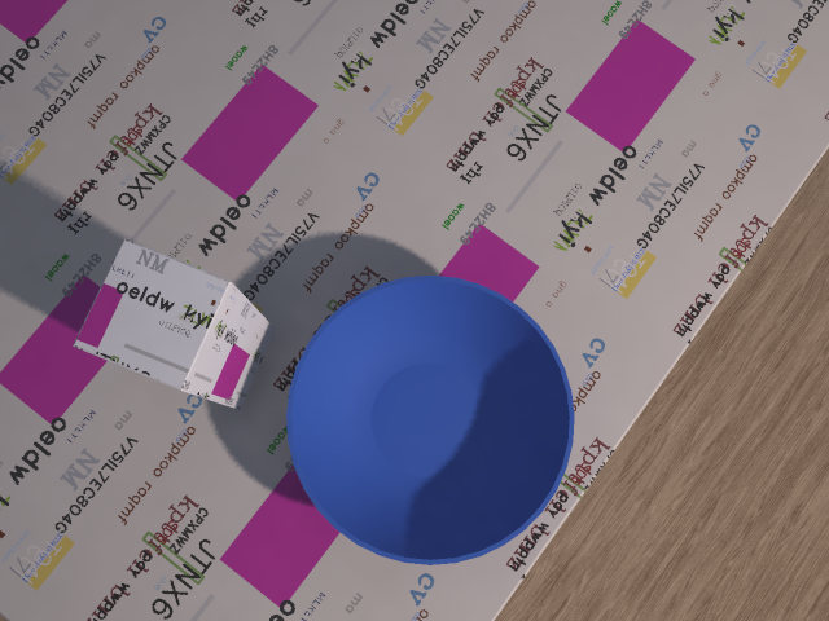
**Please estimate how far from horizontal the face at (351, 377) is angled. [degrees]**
40

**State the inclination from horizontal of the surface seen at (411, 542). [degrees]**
59

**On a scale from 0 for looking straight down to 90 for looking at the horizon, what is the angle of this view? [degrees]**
10

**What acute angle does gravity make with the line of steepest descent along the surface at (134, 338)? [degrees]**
90

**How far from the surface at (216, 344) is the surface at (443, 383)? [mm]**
177

